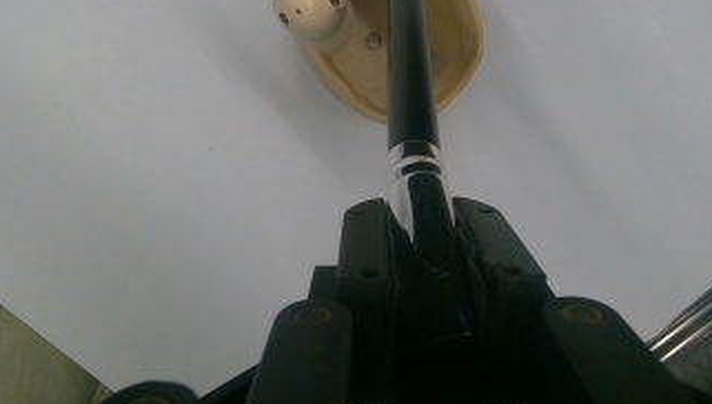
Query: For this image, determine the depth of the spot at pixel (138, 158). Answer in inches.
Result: Estimated at 10.8 in.
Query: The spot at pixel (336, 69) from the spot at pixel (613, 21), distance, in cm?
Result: ~18.1 cm
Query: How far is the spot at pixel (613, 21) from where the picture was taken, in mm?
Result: Approximately 273 mm.
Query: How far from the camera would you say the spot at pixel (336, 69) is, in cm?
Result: I'd say 19.9 cm.
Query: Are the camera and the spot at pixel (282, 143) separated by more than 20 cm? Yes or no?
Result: Yes
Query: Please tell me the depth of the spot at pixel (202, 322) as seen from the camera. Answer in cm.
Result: The camera is 30.1 cm from the spot at pixel (202, 322).
